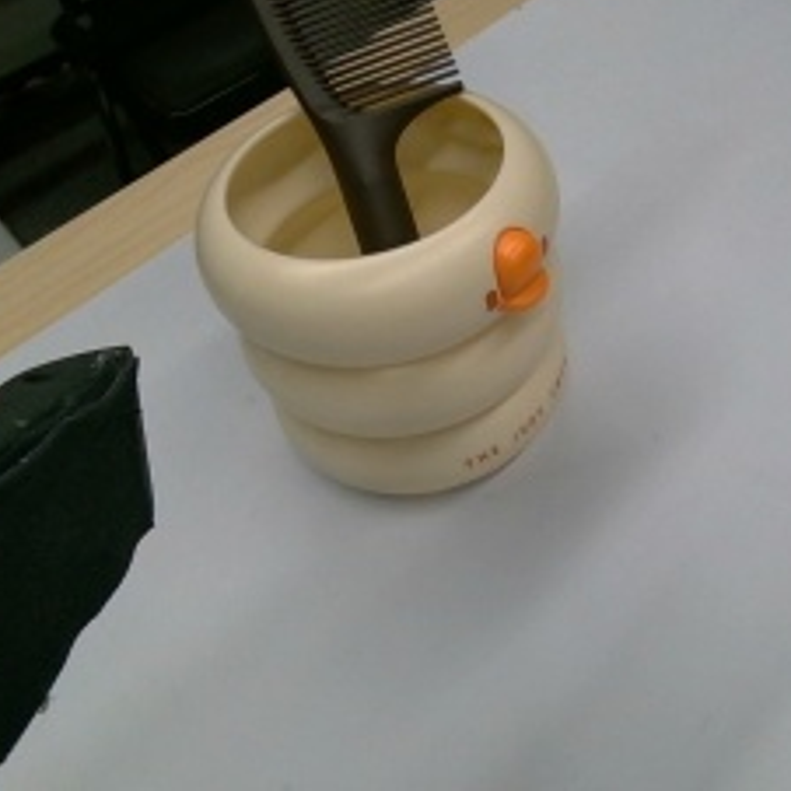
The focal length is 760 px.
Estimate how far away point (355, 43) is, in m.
0.21
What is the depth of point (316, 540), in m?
0.24
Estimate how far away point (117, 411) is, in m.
0.08
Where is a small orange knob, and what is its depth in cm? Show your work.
Location: (523, 281)
Endpoints: (518, 229), (518, 309)
Size in the image = 309 - 229 = 80 px
Real size ≈ 2.0 cm
Depth = focal length * real size / size in the image = 760 * 2.0 / 80 = 19.0 cm
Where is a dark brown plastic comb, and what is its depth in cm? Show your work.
Location: (344, 8)
Endpoints: (302, 106), (446, 43)
Size in the image = sqrt((446 - 302)^2 + (106 - 43)^2) = 157 px
Real size ≈ 4.5 cm
Depth = focal length * real size / size in the image = 760 * 4.5 / 157 = 21.8 cm
